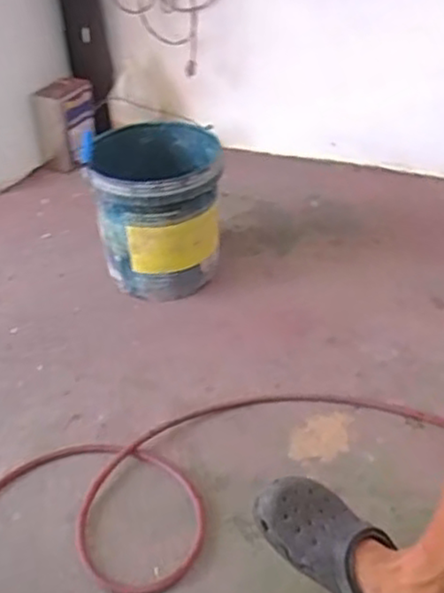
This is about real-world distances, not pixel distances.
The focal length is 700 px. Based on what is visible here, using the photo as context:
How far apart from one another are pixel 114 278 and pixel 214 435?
494 mm

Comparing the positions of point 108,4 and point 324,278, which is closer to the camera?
point 324,278

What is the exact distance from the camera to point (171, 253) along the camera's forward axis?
152.9 centimetres

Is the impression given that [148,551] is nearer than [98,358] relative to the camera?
Yes

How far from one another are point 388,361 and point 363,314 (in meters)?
0.139

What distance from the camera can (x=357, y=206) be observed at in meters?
1.902

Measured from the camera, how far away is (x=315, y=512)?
101.3 centimetres

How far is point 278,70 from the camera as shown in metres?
2.092

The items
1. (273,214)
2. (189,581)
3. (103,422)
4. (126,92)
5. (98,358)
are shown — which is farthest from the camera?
(126,92)

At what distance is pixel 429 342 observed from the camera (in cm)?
147.7

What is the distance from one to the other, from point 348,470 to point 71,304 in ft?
2.407

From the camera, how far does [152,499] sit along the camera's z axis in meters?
1.199

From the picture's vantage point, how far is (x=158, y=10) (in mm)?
1965

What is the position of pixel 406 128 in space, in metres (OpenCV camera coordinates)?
(0.521, -0.473, 1.929)

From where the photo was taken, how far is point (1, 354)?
59.22 inches

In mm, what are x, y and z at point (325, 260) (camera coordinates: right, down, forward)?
(257, -92, 1735)

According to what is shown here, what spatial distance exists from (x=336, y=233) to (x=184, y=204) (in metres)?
0.528

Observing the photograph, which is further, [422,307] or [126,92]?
[126,92]

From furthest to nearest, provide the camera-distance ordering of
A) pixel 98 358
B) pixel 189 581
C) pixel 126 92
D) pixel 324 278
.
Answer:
pixel 126 92
pixel 324 278
pixel 98 358
pixel 189 581

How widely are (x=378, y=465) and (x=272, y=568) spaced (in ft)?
0.864

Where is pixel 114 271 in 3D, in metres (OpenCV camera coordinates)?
(-0.246, -0.060, 1.596)

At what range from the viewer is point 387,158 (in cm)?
199.7

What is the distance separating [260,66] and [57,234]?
2.694ft
